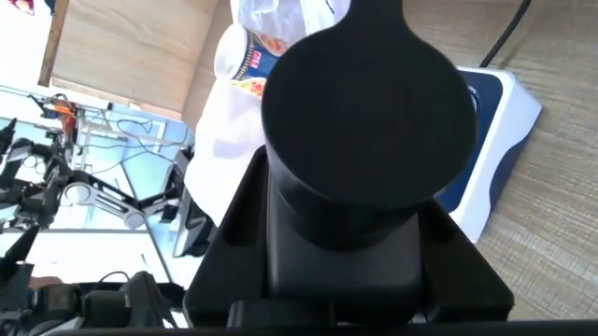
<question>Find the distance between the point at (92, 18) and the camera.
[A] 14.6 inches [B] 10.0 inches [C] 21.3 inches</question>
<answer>C</answer>
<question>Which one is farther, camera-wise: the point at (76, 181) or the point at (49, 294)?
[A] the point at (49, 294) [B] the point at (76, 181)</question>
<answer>B</answer>
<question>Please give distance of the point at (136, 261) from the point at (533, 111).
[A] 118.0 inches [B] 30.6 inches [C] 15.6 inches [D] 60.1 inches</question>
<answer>A</answer>
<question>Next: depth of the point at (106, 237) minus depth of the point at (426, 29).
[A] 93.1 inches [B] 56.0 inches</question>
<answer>A</answer>
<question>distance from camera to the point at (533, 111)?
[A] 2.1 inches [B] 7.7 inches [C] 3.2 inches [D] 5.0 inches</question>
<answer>B</answer>
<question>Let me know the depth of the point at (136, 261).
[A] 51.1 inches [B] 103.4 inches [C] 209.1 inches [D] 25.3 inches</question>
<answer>B</answer>
